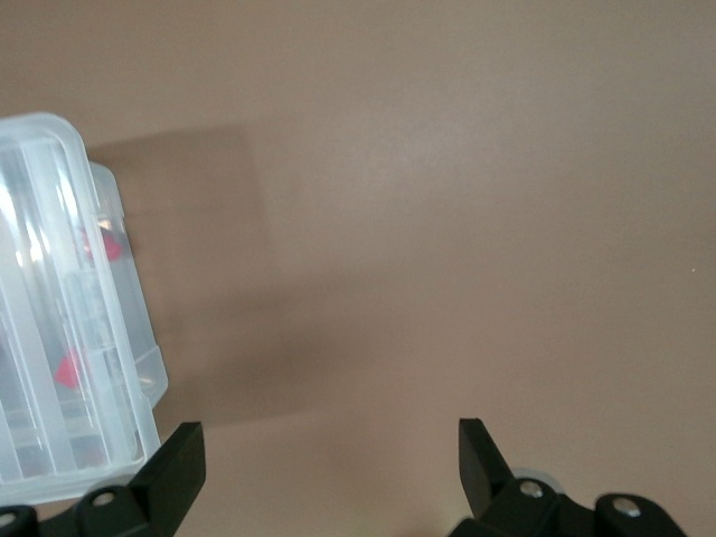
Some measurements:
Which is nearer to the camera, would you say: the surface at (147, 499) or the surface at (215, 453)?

the surface at (147, 499)

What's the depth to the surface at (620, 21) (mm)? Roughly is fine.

approximately 557 millimeters

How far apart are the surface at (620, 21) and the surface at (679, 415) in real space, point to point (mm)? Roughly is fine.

approximately 565 millimeters

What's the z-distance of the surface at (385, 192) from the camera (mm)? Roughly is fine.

approximately 592 millimeters

